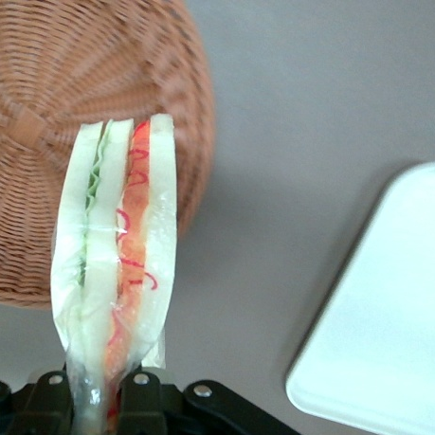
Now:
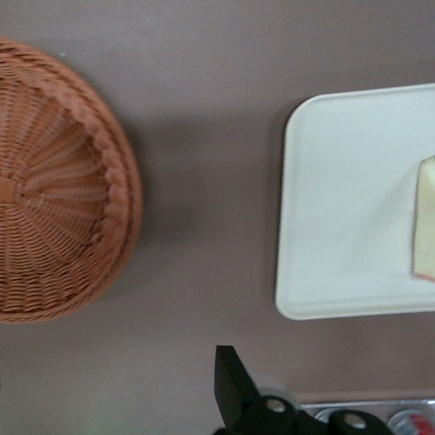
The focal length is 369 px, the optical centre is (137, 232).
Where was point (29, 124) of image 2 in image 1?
[95, 62]
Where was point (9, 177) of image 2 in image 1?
[43, 116]
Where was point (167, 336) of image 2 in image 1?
hidden
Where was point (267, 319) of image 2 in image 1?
[266, 398]
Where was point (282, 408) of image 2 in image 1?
on the gripper
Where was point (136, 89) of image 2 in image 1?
[238, 73]
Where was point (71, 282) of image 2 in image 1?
hidden
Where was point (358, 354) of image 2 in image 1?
out of view
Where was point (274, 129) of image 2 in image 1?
[373, 183]
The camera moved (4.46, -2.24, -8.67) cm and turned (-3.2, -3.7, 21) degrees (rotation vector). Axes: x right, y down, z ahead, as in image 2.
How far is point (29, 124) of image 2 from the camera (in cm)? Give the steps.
Match in image 1: (95, 62)
Lens distortion: small
Corrected for the turn = (95, 62) rotated by (3.2, 3.7, -21) degrees = (55, 62)
Disparity in y = 62 − 124 = -62 px
Pixels from centre = 62 − 232 = -170 px
Depth = (focal length × move down − pixels from centre × move ahead) ÷ disparity = (369 × (-2.24) − (-170) × (-8.67)) ÷ (-62) = (-826.56 − 1473.9) ÷ (-62) = -2300.46 ÷ (-62) = 37.1 cm
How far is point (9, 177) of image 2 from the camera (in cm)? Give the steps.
Match in image 1: (43, 116)
Lens distortion: small
Corrected for the turn = (43, 116) rotated by (3.2, 3.7, -21) degrees = (27, 133)
Disparity in y = 133 − 177 = -44 px
Pixels from centre = 133 − 232 = -99 px
Depth = (focal length × move down − pixels from centre × move ahead) ÷ disparity = (369 × (-2.24) − (-99) × (-8.67)) ÷ (-44) = (-826.56 − 858.33) ÷ (-44) = -1684.89 ÷ (-44) = 38.3 cm
